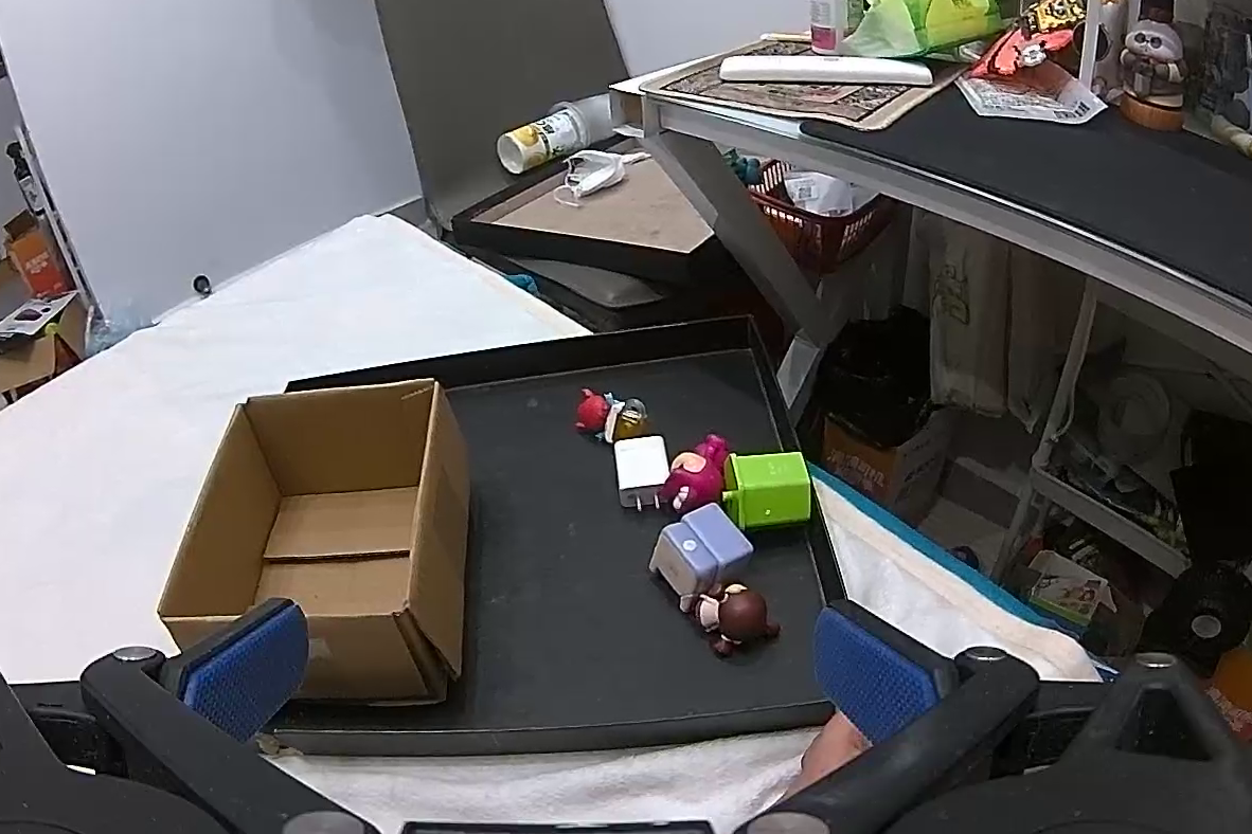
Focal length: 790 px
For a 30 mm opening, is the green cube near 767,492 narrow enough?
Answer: No
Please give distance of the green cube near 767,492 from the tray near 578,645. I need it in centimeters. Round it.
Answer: roughly 15 cm
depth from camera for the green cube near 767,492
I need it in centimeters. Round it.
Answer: Roughly 48 cm from the viewpoint.
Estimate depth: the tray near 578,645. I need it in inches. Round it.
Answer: Maybe 18 in.
